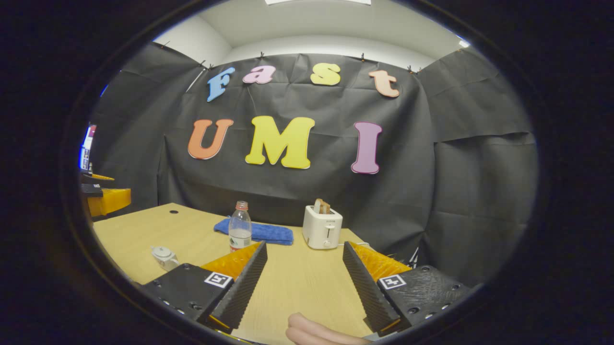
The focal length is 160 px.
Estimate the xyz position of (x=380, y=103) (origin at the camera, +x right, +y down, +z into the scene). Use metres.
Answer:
(0.442, -0.513, 0.760)

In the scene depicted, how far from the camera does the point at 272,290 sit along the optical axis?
287 millimetres

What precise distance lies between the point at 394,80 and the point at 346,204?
3.312ft

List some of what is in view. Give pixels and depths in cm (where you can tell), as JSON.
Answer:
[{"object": "bottle", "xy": [239, 231], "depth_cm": 36.3}, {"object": "teapot", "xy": [164, 256]}]

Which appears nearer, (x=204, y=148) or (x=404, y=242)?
(x=404, y=242)

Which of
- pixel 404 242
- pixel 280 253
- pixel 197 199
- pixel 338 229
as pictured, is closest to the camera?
pixel 280 253

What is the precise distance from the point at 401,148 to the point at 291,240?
0.784 meters

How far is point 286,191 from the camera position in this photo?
0.824 metres

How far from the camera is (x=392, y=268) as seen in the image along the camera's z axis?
0.267 ft

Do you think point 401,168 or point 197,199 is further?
point 197,199

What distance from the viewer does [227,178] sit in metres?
0.840

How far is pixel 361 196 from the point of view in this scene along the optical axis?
0.801 metres

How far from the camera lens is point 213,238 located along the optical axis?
0.491m

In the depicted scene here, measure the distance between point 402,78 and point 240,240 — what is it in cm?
135.7

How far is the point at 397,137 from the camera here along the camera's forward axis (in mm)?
740

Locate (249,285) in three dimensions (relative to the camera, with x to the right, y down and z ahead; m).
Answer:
(-0.043, 0.090, 0.079)

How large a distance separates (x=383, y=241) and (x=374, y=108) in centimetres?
89.0

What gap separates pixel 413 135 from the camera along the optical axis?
0.704m
